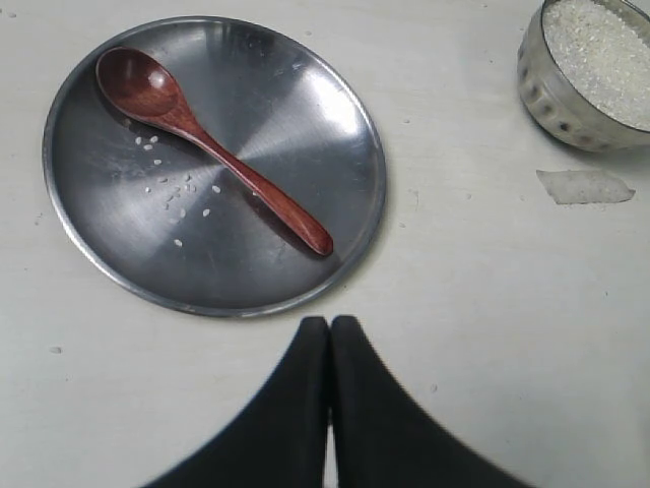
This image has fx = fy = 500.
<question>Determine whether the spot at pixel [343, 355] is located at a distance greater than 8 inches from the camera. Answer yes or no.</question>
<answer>No.</answer>
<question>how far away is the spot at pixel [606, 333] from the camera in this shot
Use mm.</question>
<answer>343 millimetres.</answer>
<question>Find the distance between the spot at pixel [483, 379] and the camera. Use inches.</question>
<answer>11.9 inches.</answer>
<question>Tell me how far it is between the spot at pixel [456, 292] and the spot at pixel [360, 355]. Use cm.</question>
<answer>24.2 centimetres.</answer>
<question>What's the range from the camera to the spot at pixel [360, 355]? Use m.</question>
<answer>0.095 metres.</answer>
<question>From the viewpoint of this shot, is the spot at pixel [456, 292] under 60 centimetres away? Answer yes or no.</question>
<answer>Yes.</answer>
